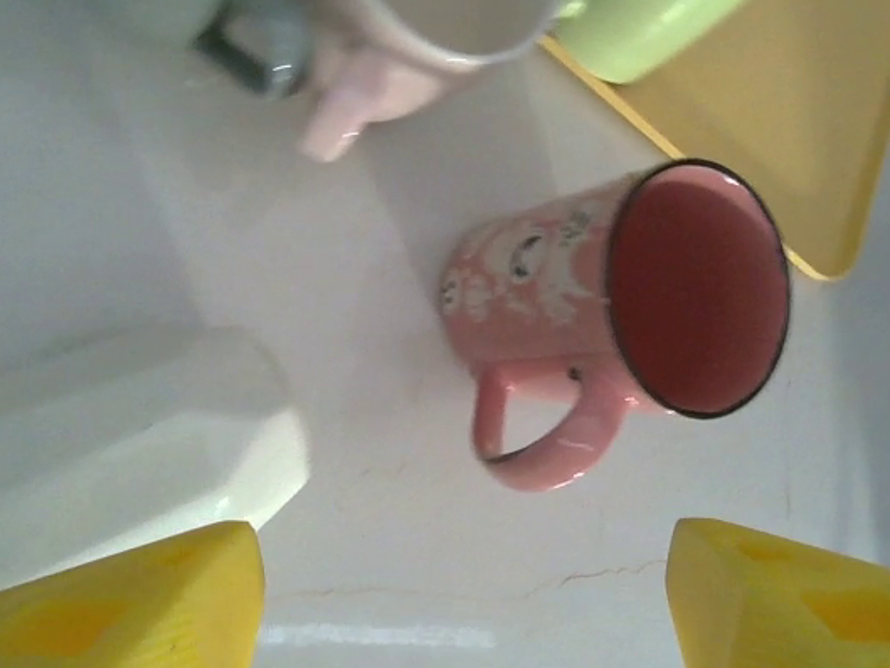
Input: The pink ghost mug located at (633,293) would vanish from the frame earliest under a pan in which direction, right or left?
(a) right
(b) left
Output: b
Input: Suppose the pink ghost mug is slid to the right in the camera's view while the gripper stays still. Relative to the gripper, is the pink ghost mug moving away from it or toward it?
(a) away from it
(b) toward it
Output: a
